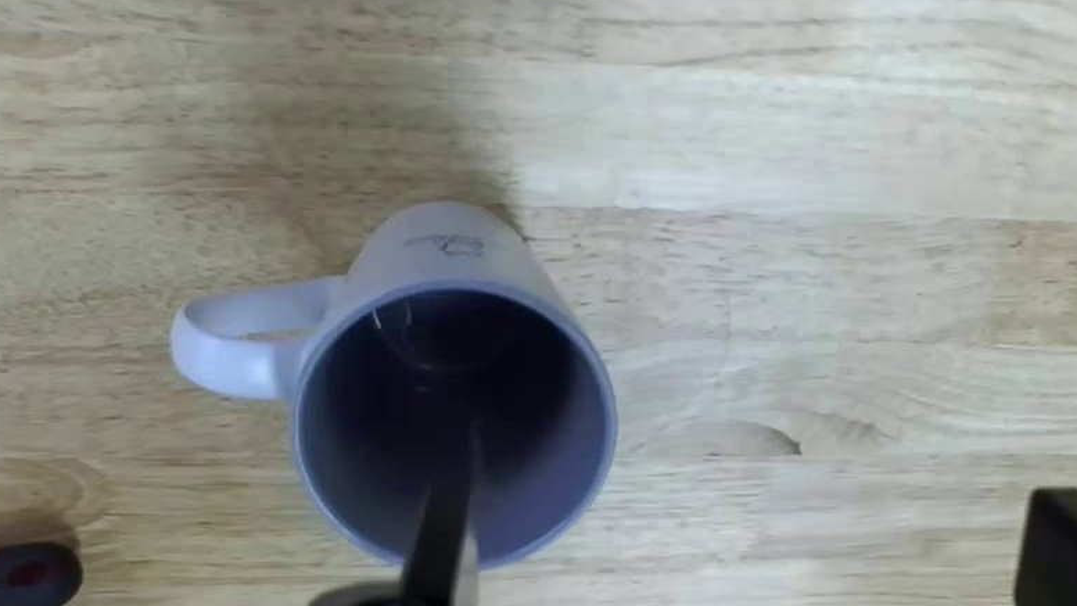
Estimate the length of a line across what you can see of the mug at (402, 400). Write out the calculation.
Physical size ≈ 8.1 cm
Edge pixels: (298, 470), (560, 295)
Size in pixels = √((560 - 298)² + (470 - 295)²) = 315 px
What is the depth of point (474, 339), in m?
0.379
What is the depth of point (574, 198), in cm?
37.2
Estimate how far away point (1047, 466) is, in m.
0.445
